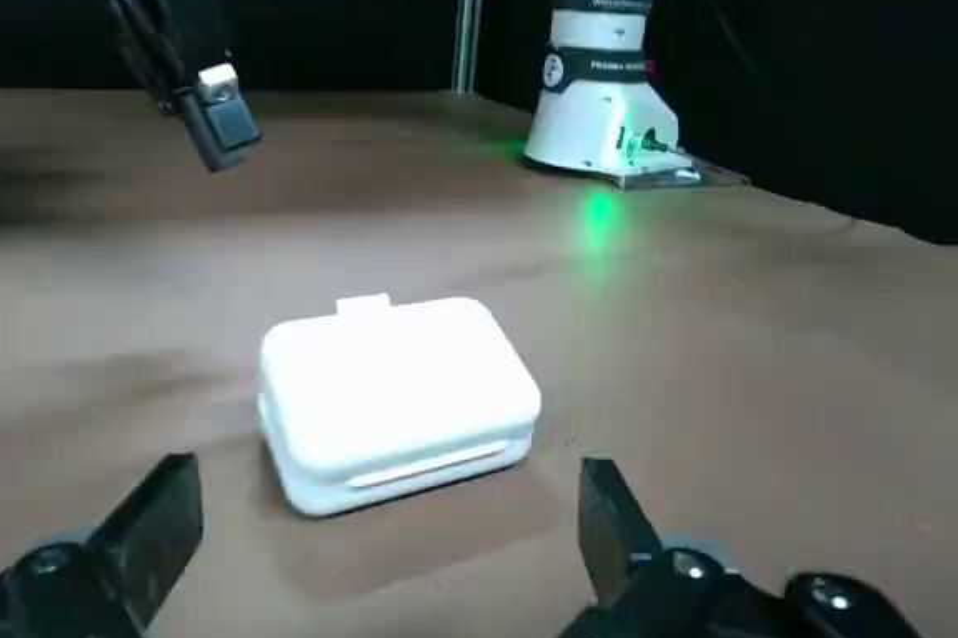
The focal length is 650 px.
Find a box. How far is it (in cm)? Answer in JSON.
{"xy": [395, 400], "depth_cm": 25.0}
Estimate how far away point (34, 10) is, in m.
1.072
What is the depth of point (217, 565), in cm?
22.2
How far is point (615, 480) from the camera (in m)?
0.125
